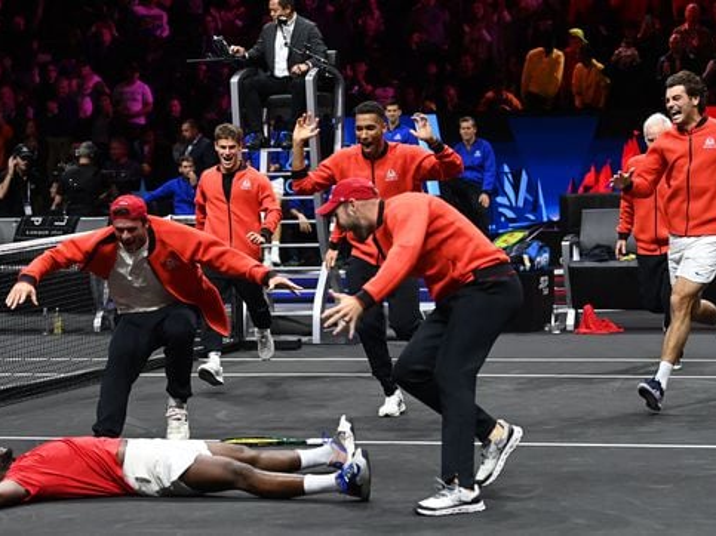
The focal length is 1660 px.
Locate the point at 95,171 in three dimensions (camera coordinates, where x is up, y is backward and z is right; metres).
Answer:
(1.22, -20.73, -3.29)

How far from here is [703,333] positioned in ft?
57.5

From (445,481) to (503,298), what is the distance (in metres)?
1.03

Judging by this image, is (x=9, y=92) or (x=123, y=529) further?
(x=9, y=92)

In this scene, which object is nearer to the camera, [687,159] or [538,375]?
[687,159]

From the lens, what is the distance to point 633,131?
70.3ft

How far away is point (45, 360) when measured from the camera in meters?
16.3

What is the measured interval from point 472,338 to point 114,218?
2545mm

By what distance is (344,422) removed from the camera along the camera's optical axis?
29.5 ft

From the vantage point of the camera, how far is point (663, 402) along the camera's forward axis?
12.4 meters

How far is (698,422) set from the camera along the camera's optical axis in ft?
37.3

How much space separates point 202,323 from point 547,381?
386 centimetres

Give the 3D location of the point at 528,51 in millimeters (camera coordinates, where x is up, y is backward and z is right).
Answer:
(3012, -23024, 2364)

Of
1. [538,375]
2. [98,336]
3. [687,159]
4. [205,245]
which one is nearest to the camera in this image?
[205,245]

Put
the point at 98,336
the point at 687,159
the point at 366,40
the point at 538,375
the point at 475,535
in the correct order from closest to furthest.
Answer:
1. the point at 475,535
2. the point at 687,159
3. the point at 538,375
4. the point at 98,336
5. the point at 366,40

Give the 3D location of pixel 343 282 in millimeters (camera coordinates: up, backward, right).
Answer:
(-155, -18281, -164)

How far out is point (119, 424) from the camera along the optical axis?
10025mm

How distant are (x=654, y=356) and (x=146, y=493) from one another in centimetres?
782

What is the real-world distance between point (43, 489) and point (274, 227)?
5.90 m

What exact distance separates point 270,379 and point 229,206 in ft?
5.23

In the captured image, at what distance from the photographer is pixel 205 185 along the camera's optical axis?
14.7m

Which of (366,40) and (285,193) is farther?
(366,40)

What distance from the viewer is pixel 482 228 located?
833 inches
